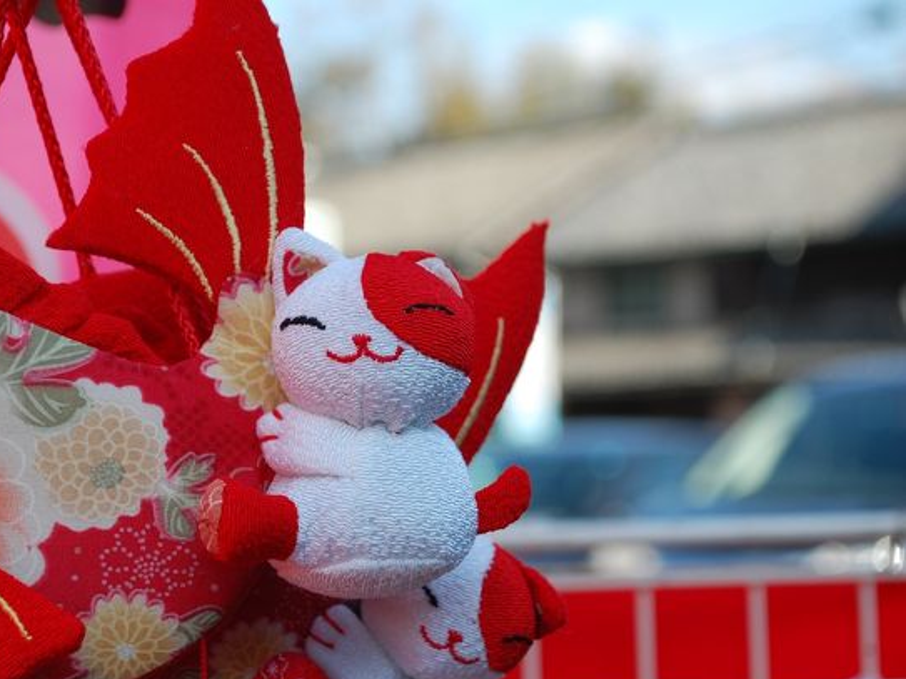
the white cat plush toy @ column 361, row 431 distance from viewpoint = 15.6 inches
the red fabric fin @ column 12, row 286 depth (from camera) = 15.8 inches
depth at point column 100, row 349 = 15.9 inches
distance between the white cat plush toy @ column 361, row 431 and the red fabric fin @ column 12, row 286 = 2.7 inches
